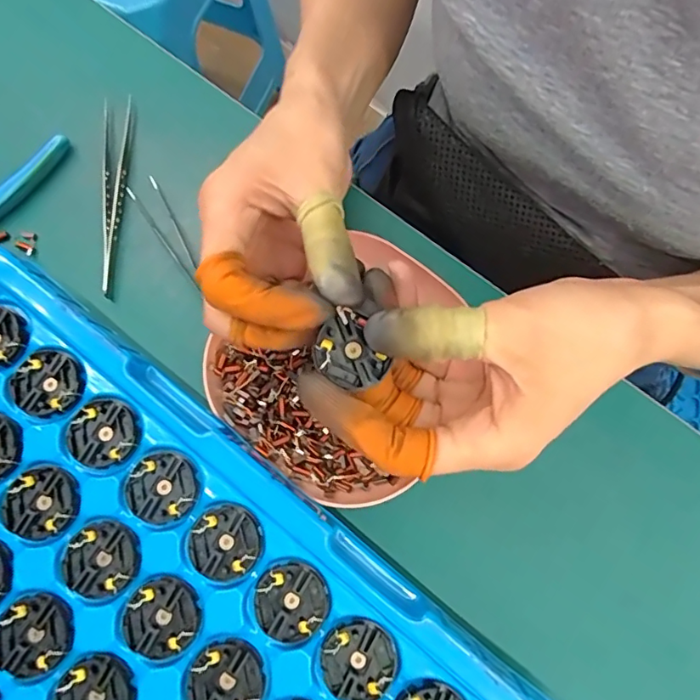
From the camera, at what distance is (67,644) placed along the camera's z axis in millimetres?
225

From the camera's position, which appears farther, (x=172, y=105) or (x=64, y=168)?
(x=172, y=105)

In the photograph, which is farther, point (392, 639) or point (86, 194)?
point (86, 194)

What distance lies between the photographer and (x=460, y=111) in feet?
1.003

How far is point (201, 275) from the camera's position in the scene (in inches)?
8.14

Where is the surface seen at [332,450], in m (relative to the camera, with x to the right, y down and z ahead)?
(-0.009, 0.053, 0.281)

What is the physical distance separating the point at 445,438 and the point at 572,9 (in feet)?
0.577

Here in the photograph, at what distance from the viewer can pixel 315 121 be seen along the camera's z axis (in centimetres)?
23.2

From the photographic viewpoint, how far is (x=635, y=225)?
276mm

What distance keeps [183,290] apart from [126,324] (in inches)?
1.53

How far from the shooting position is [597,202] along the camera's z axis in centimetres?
28.3

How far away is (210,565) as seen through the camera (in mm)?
232

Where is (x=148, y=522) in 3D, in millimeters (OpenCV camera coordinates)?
(-90, 77, 238)

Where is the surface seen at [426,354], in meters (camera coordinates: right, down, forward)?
(0.027, 0.002, 0.187)

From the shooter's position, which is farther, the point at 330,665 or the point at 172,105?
the point at 172,105

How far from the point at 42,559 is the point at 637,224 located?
1.071 ft

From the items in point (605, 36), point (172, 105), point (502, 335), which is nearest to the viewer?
point (502, 335)

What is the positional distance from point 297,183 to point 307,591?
17.5 cm

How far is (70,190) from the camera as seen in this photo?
330mm

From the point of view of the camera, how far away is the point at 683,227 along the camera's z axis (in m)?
0.259

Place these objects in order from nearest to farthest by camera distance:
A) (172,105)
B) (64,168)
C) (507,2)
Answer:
(507,2)
(64,168)
(172,105)

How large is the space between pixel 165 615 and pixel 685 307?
0.248m

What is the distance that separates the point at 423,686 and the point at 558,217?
272mm
